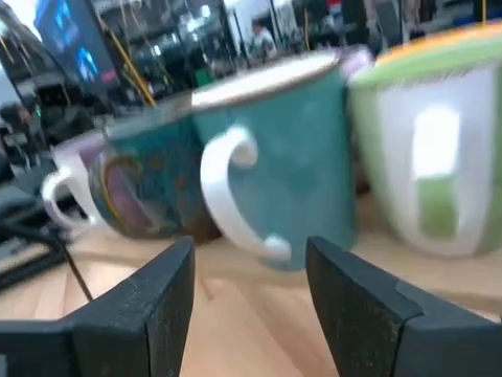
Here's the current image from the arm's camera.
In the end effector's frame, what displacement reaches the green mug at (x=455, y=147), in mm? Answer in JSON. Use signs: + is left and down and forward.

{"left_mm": -84, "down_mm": -24, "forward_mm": 40}

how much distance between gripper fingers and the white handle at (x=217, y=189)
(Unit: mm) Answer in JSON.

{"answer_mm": 61}

